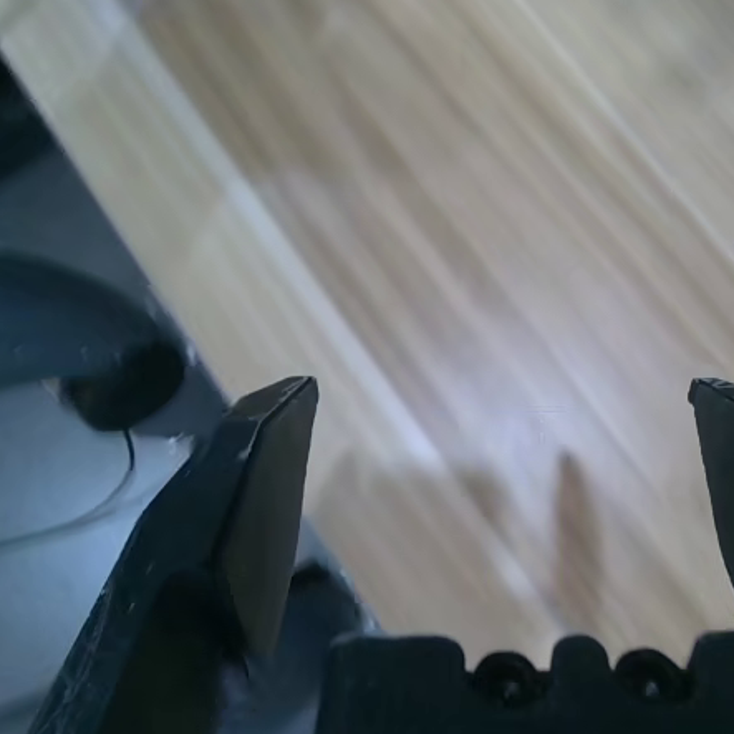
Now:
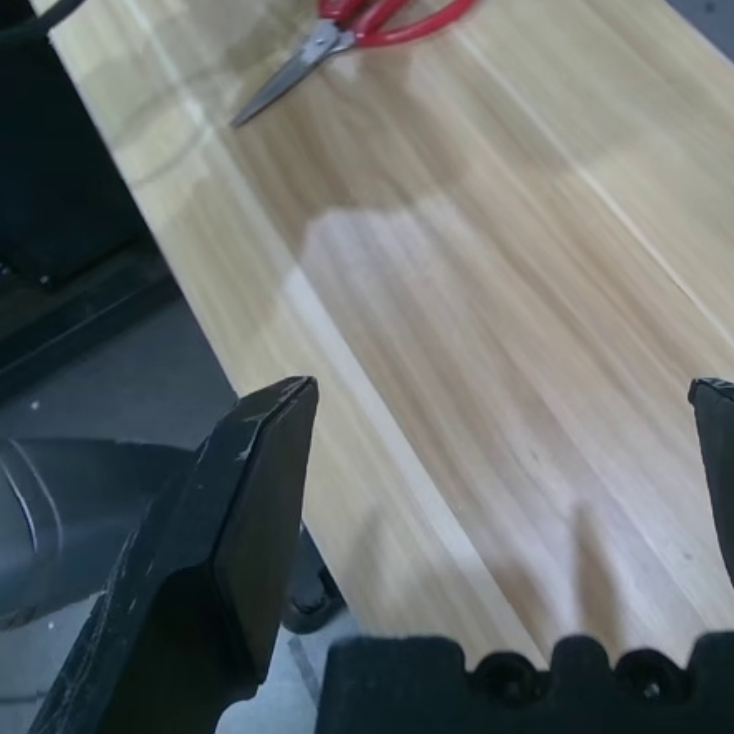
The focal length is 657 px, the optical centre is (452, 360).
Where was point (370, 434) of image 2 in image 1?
[207, 173]
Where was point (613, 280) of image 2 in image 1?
[460, 14]
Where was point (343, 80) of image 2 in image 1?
out of view
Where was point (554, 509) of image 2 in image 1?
[394, 238]
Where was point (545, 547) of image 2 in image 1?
[386, 273]
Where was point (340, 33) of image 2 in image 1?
out of view
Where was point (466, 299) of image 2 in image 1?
[306, 35]
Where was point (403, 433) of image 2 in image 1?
[241, 171]
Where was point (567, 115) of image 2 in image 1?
out of view
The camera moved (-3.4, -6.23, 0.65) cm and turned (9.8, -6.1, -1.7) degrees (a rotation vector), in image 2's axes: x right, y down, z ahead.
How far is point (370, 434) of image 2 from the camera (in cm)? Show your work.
Same point in image 1: (207, 173)
Lens distortion: small
With the camera's turn undone = (207, 173) rotated by (-9.8, 6.1, 1.7) degrees = (294, 288)
Disparity in y = 288 − 434 = -146 px
Pixels from centre = 288 − 360 = -72 px
Depth = (focal length × move down − pixels from centre × move ahead) / disparity = (657 × (-6.23) − (-72) × 0.65) / (-146) = (-4093.11 − (-46.8)) / (-146) = -4046.31 / (-146) = 27.7 cm
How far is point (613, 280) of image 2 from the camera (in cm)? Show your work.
Same point in image 1: (460, 14)
Lens distortion: small
With the camera's turn undone = (460, 14) rotated by (-9.8, 6.1, 1.7) degrees = (535, 146)
Disparity in y = 146 − 280 = -134 px
Pixels from centre = 146 − 360 = -214 px
Depth = (focal length × move down − pixels from centre × move ahead) / disparity = (657 × (-6.23) − (-214) × 0.65) / (-134) = (-4093.11 − (-139.1)) / (-134) = -3954.01 / (-134) = 29.5 cm
